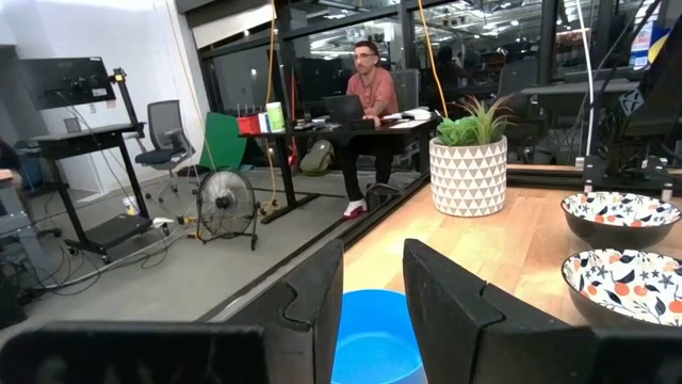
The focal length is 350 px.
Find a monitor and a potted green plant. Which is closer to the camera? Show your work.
Monitor: pixel (67, 81), depth ≈ 256.7 cm
Potted green plant: pixel (467, 148), depth ≈ 56.5 cm
Depths: 56.5 < 256.7
Answer: potted green plant
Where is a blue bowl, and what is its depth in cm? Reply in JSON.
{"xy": [377, 358], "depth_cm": 32.8}
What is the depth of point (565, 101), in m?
1.089
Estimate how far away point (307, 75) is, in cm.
366.7
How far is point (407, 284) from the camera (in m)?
0.098
